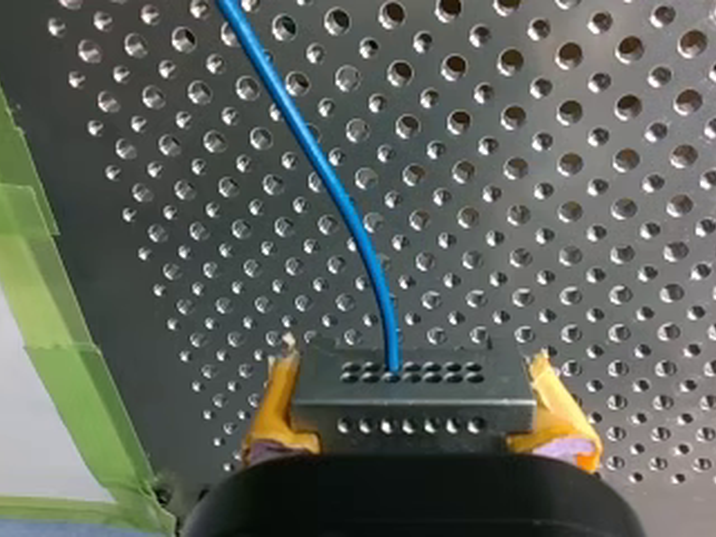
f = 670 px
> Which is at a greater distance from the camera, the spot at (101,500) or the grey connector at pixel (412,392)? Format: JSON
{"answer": "spot at (101,500)"}
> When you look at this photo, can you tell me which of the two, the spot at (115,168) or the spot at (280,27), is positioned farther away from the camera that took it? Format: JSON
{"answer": "spot at (115,168)"}
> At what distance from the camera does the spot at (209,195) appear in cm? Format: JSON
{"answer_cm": 29.6}
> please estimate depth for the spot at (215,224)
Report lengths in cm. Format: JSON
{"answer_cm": 30.3}
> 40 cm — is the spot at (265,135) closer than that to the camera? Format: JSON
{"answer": true}
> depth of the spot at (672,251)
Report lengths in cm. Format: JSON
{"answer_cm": 26.6}
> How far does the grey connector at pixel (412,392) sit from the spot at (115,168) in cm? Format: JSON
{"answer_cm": 22.8}
